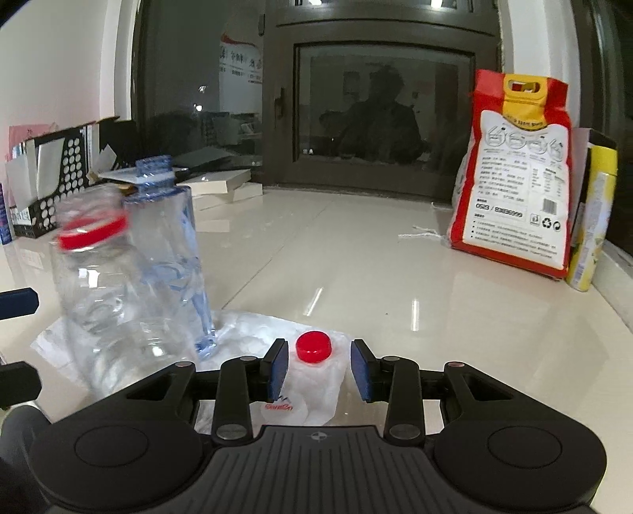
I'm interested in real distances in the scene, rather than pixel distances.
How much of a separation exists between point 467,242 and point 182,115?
105.0 cm

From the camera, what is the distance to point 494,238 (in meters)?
0.41

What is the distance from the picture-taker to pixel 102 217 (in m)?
0.08

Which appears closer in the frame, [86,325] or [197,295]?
[86,325]

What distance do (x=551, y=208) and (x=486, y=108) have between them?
0.756 feet

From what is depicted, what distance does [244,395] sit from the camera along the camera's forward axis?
0.238 ft

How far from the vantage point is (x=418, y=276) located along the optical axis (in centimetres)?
39.4

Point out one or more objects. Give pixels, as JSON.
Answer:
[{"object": "yellow can", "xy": [594, 222]}]

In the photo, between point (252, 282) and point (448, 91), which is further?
point (448, 91)

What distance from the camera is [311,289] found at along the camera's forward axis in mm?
363

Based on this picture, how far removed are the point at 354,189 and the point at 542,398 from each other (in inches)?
29.95

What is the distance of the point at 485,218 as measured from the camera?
0.41 metres

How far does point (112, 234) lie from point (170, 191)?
0.12 metres

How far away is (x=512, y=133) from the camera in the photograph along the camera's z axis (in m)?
0.38

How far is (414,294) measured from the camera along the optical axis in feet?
1.16

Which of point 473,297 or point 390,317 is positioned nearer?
point 390,317

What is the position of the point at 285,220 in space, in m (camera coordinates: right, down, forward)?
(-0.074, -0.118, 0.615)

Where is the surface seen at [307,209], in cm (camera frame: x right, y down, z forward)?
(-3.3, -16.0, 69.5)
